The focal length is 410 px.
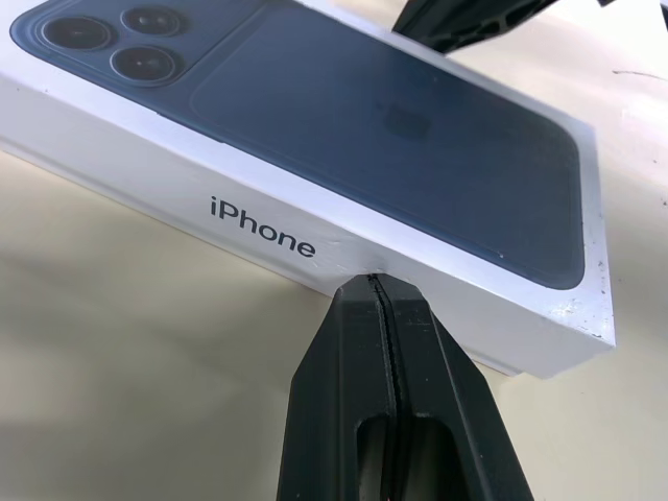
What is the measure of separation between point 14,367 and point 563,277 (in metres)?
0.124

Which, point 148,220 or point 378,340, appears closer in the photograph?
point 378,340

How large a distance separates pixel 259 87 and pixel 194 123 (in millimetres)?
23

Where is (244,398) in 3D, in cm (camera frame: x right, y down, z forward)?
(-2.0, 3.3, 9.3)

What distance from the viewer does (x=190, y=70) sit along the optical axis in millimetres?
104

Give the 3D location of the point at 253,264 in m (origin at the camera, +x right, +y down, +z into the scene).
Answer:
(-0.022, 0.003, 0.110)

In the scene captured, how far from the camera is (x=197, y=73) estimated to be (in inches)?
4.09

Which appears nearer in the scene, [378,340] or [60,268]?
[378,340]

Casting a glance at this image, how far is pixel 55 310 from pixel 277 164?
0.061 m

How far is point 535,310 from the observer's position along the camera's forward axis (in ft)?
0.294

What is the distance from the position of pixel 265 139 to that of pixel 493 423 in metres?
0.074

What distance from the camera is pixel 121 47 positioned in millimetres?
103

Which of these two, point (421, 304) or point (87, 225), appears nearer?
point (421, 304)

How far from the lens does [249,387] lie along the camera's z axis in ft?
0.312

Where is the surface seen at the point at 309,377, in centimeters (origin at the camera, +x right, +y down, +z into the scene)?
(-0.4, 2.0, 6.5)

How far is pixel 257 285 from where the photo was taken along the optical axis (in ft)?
0.355

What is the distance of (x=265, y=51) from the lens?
117mm

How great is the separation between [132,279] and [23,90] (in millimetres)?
49

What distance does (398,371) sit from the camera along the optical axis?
6.3cm

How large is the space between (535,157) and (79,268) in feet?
0.435

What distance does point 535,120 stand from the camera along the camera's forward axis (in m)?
0.141
